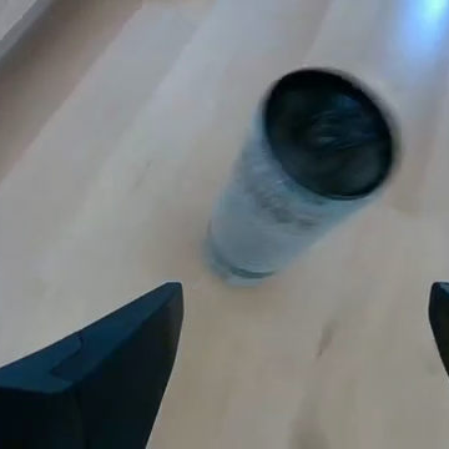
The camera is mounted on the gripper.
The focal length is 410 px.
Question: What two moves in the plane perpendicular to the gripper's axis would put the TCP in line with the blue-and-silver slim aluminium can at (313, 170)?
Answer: 0.007 meters to the right, then 0.025 meters up

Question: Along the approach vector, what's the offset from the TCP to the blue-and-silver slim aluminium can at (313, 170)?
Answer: ~0.049 meters

